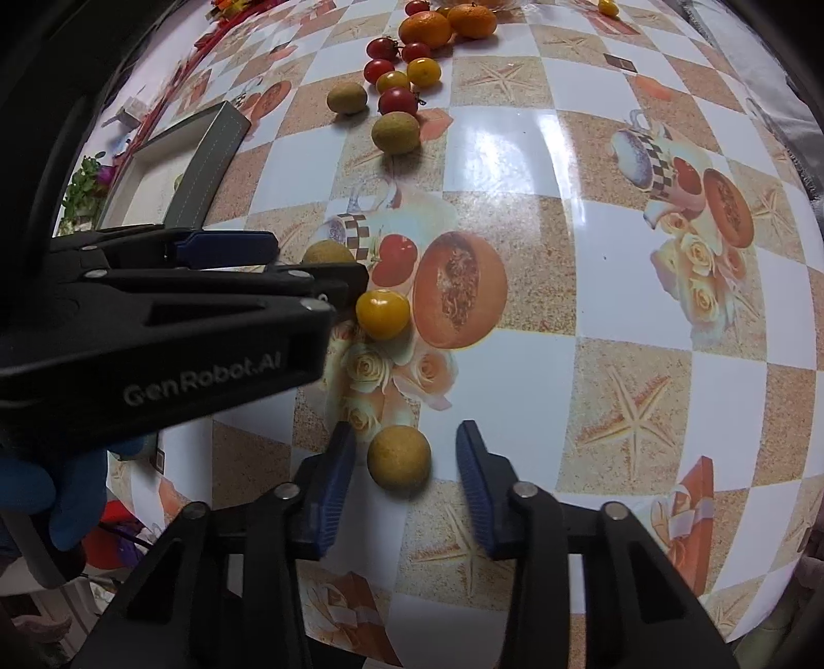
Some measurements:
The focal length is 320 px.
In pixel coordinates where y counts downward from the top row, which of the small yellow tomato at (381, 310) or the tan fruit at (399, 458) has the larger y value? the tan fruit
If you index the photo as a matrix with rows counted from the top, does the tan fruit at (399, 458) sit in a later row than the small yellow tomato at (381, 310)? yes
